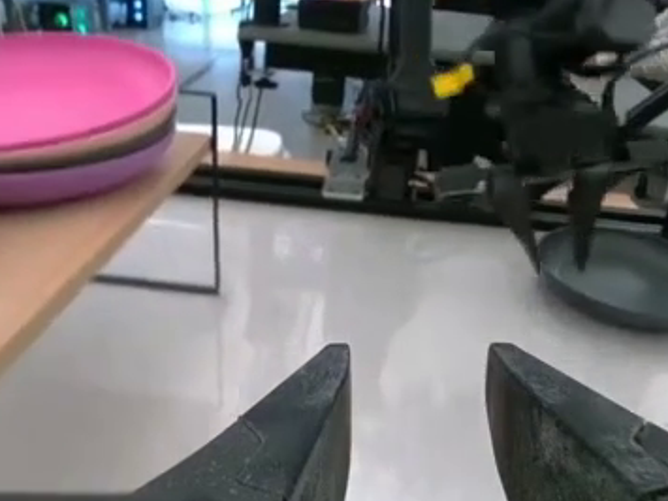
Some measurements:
Give an estimate of the distance between the point at (x=399, y=6) and the point at (x=405, y=317). [centimeters]
Answer:
Approx. 34.5 cm
Estimate, in the real 3D scene, the distance from the point at (x=473, y=447) to the point at (x=394, y=74). [centimeters]
Answer:
Approx. 43.1 cm
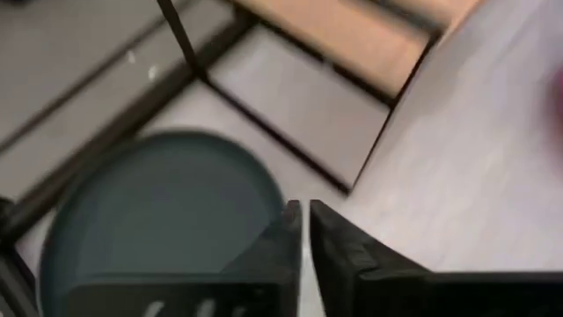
Give an estimate of the distance between the dark grey plate near (x=159, y=211) and the point at (x=154, y=165). [centimeters]
Answer:
Approx. 4.5 cm
Estimate, in the real 3D scene, the distance from the point at (x=428, y=83) to the point at (x=123, y=158). [centimeters]
Answer:
Approx. 30.7 cm
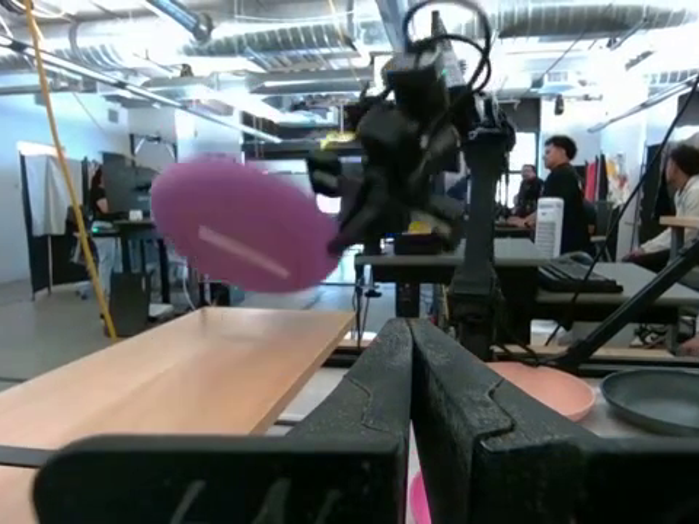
Give an estimate of the distance between the shelf plank near (x=188, y=380) and the point at (x=545, y=90). [centimeters]
Answer:
Approx. 530.3 cm
Estimate, in the real 3D scene, the distance from the point at (x=329, y=121) to the table near (x=683, y=221). [centimeters]
Answer:
Approx. 361.6 cm
